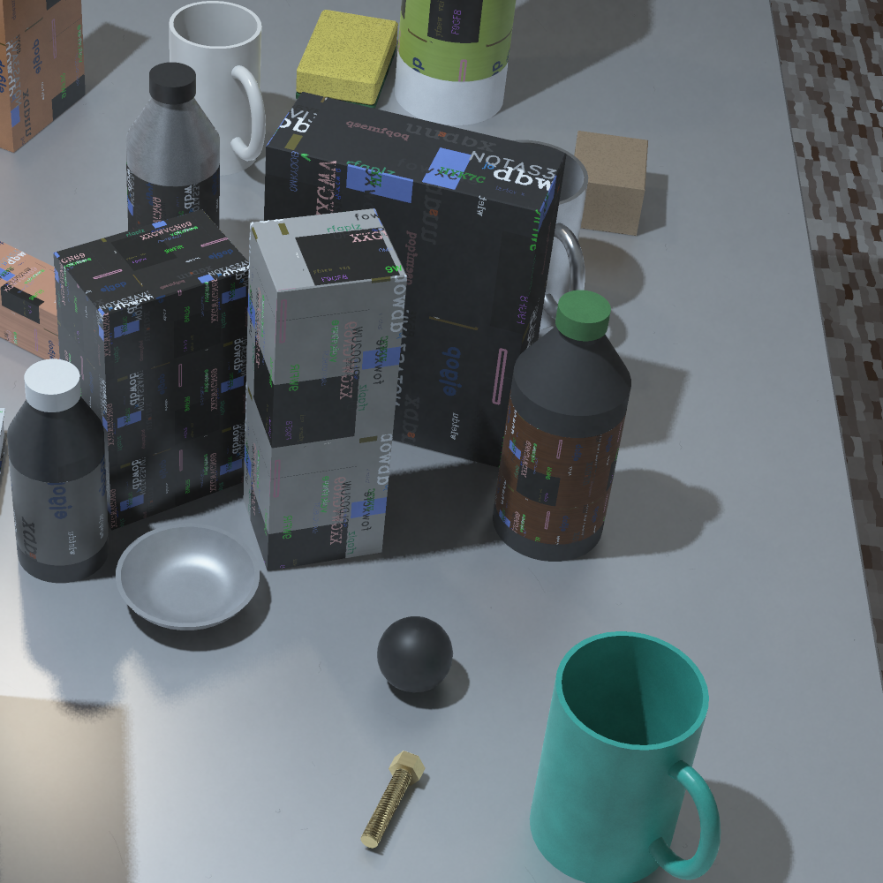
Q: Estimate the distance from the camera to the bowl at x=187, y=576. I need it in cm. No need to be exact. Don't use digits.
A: One hundred fifteen centimetres.
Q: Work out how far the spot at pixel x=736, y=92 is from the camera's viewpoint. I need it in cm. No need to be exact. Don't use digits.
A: One hundred sixty-one centimetres.
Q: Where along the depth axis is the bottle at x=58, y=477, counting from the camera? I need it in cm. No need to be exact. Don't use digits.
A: One hundred nine centimetres.
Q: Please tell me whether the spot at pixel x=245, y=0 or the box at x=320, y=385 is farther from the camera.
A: The spot at pixel x=245, y=0.
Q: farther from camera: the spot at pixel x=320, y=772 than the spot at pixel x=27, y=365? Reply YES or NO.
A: NO.
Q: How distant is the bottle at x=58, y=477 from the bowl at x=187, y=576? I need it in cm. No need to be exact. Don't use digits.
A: Eleven centimetres.
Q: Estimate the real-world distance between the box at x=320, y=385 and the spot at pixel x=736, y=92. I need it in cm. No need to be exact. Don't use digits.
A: Sixty-seven centimetres.
